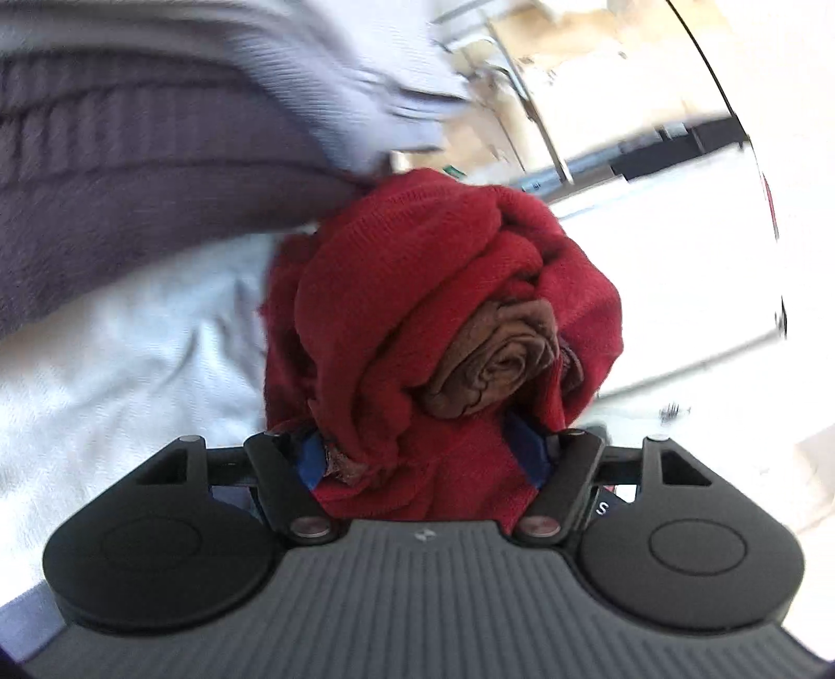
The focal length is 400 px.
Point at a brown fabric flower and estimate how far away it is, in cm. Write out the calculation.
Pixel: (502, 345)
Opposite edges: (422, 405), (552, 308)
Size in pixels = √((552 - 422)² + (405 - 308)²) = 162 px
Actual size ≈ 4.7 cm
Depth = focal length · actual size / size in pixels = 400 · 4.7 / 162 = 11.6 cm
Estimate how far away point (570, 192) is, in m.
1.62
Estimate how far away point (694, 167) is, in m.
1.39
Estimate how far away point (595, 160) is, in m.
1.55
